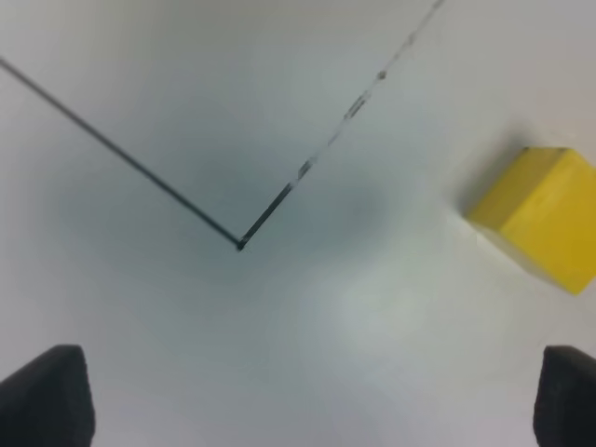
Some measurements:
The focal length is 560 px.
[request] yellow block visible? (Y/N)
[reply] Y
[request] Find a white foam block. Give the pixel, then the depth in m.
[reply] White foam block not visible
